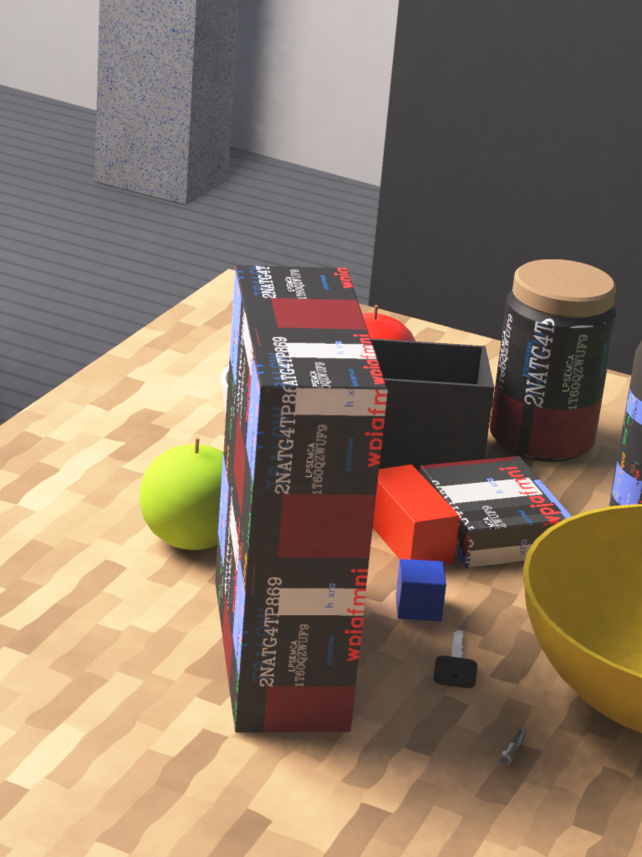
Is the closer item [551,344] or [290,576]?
[290,576]

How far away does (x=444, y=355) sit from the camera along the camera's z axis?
1.345m

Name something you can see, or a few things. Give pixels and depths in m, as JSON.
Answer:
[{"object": "key", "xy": [456, 667], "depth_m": 1.108}]

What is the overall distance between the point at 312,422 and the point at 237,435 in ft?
0.334

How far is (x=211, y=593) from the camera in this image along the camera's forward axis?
1164mm

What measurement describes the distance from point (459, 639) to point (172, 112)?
275.1 centimetres

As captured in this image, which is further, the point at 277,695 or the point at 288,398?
the point at 277,695

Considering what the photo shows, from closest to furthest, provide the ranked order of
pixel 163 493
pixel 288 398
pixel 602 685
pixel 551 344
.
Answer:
1. pixel 288 398
2. pixel 602 685
3. pixel 163 493
4. pixel 551 344

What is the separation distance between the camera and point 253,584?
99.9cm

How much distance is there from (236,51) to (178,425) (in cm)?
283.0

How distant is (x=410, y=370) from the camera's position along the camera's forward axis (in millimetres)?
1350

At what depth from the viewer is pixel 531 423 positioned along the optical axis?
1333 mm

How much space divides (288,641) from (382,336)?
39.7 cm

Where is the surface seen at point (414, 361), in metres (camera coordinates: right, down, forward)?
(0.065, -0.047, 1.347)

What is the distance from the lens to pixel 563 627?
112.2cm

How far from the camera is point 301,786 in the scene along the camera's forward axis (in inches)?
39.62

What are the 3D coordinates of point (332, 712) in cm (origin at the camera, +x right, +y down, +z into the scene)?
(0.6, 15.4, 104.3)

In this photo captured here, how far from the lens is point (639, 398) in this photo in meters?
1.185
